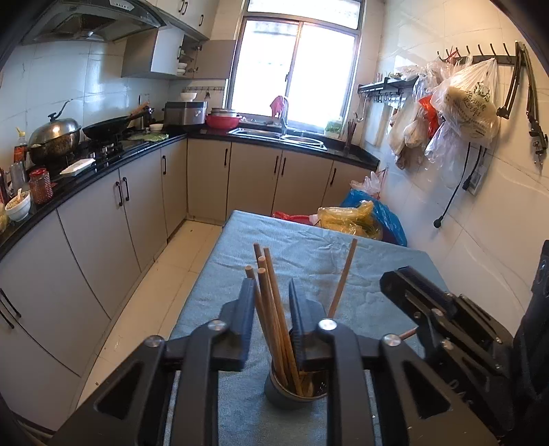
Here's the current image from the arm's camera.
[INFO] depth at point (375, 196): 128.5cm.
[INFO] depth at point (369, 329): 35.1cm.
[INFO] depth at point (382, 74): 125.6cm.
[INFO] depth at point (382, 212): 95.8cm.
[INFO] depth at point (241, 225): 57.3cm.
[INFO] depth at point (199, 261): 140.3cm.
